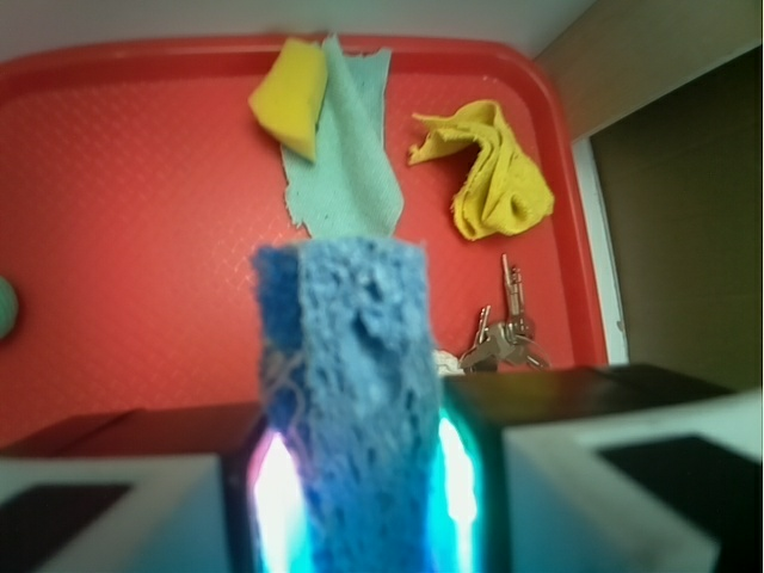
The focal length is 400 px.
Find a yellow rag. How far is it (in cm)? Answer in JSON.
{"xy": [496, 174], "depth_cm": 23.7}
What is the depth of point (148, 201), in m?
0.220
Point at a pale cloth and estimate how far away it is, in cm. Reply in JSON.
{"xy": [352, 154], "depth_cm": 23.1}
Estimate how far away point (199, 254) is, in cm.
22.4
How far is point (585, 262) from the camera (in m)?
0.273
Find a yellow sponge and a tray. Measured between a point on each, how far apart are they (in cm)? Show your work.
Yellow sponge: pixel (290, 106), depth ~ 21.0 cm
Tray: pixel (145, 240), depth ~ 21.8 cm
Difference across the image ~ 11.0 cm
Depth difference = 21.8 - 21.0 = 0.8 cm
Distance = sqrt(difference across the image**2 + depth difference**2) = sqrt(11.0**2 + 0.8**2) = 11.0 cm
